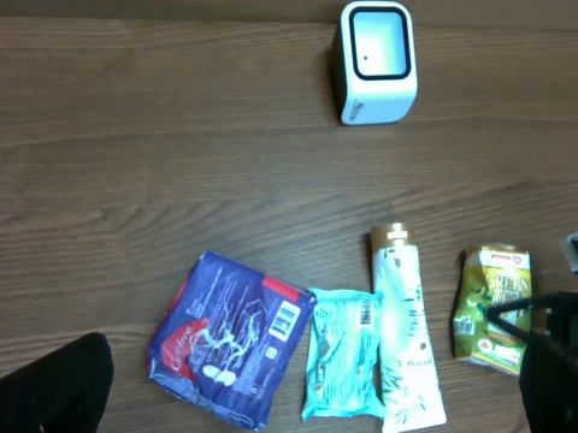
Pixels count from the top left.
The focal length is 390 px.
Centering the claw on the teal packet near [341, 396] means moving it 1.2 inches to the right and 9.8 inches down.
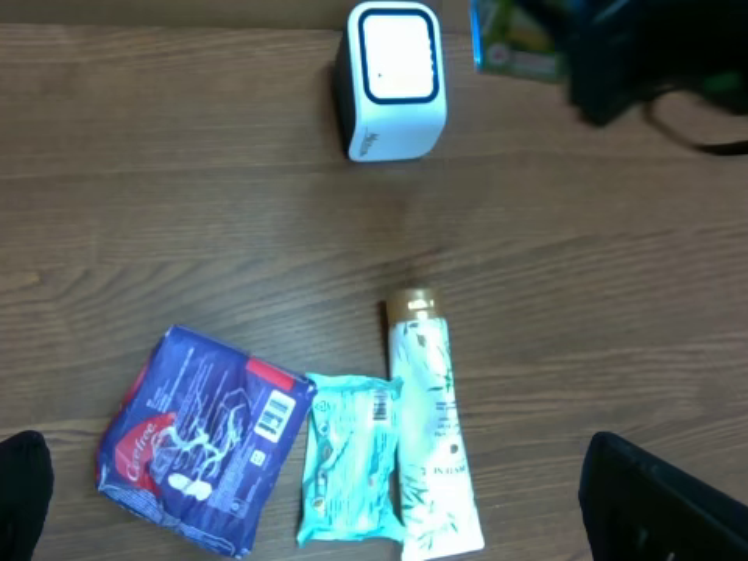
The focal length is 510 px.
Centering the claw on the tube means moving it 3.9 inches to the right and 9.1 inches down.
